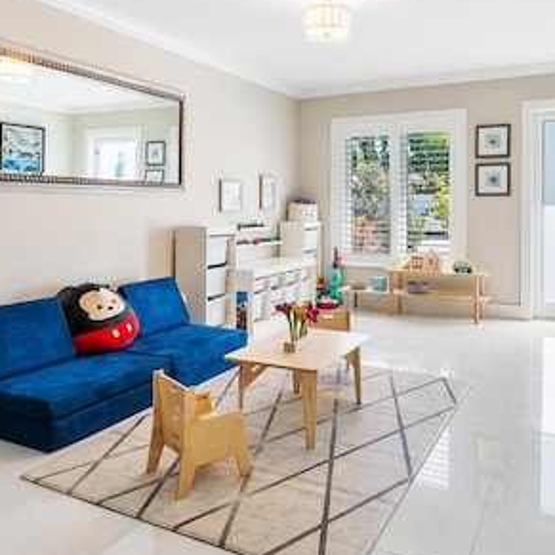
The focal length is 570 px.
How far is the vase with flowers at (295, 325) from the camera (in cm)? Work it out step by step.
Edge pixels: (293, 301), (293, 350)
Real size ≈ 29.0 cm
Apparent size = 350 - 301 = 49 px
Depth = focal length · real size / apparent size = 570 · 29.0 / 49 = 337.3 cm
